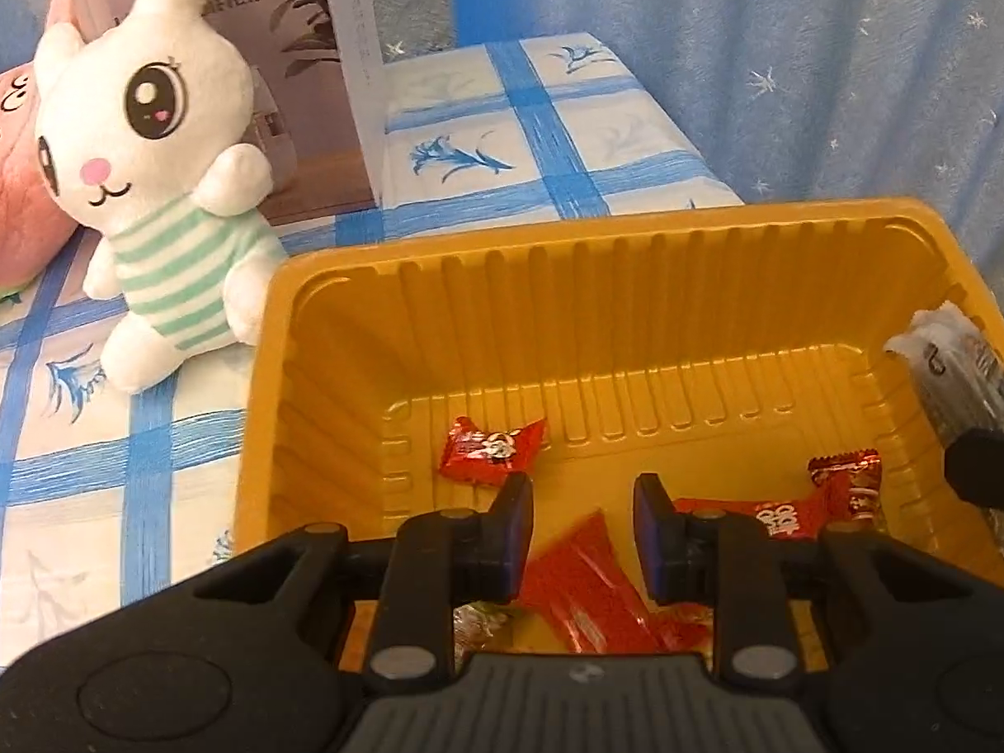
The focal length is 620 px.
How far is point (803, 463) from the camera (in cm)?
24.0
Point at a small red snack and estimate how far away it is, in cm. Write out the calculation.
Location: (474, 457)
Edges: (444, 450), (536, 453)
Size in the image = √((536 - 444)² + (453 - 450)²) = 92 px
Real size ≈ 3.5 cm
Distance from the camera = focal length × real size / size in the image = 620 × 3.5 / 92 = 23.6 cm
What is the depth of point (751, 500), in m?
0.227
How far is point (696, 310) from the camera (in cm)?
24.8
